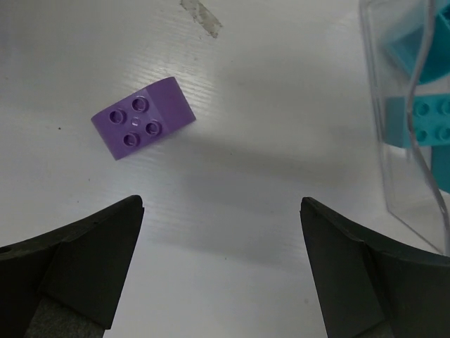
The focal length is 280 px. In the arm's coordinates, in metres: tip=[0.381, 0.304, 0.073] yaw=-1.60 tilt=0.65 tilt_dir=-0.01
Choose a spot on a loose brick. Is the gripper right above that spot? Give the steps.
Loose brick: pixel (144, 126)
Where the gripper would land: (224, 177)
Offset right in the image ~ -0.047 m
Offset up in the image ~ 0.039 m
Image right, in the arm's axes = (cos(yaw), sin(yaw)) = (cos(-1.60), sin(-1.60)) = (-0.029, -1.000)
Image up, in the arm's axes = (-sin(yaw), cos(yaw)) = (1.000, -0.029)
Move = offset right * image right + offset up * image up = -0.047 * (-0.029, -1.000) + 0.039 * (1.000, -0.029) = (0.040, 0.046) m
Target = tip + move = (0.381, 0.304) + (0.040, 0.046) = (0.421, 0.350) m
Length of the move = sqrt(0.040**2 + 0.046**2) = 0.061 m
Lined up (within 0.02 m)? 0.061 >= 0.02, so no
